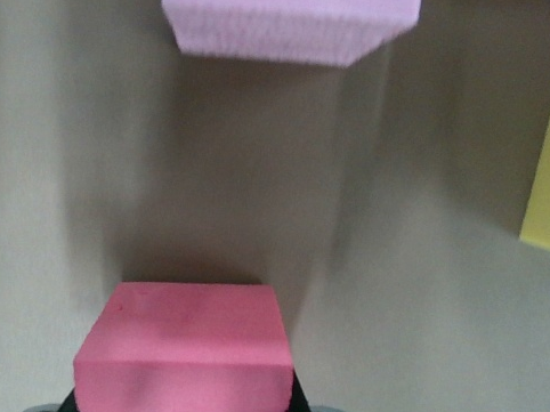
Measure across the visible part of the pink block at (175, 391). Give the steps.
Physical size: about 5.7 cm
Endpoints: (75, 391), (290, 391)
Size in pixels = 290 - 75 = 215 px
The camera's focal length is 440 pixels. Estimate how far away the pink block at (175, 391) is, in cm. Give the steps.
Distance from the camera = focal length * physical size / size in pixels = 440 * 5.7 / 215 = 11.7 cm
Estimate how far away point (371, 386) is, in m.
0.183
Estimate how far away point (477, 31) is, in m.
0.156
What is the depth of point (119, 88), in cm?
16.0
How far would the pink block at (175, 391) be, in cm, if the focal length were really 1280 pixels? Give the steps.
Distance from the camera = focal length * physical size / size in pixels = 1280 * 5.7 / 215 = 33.9 cm
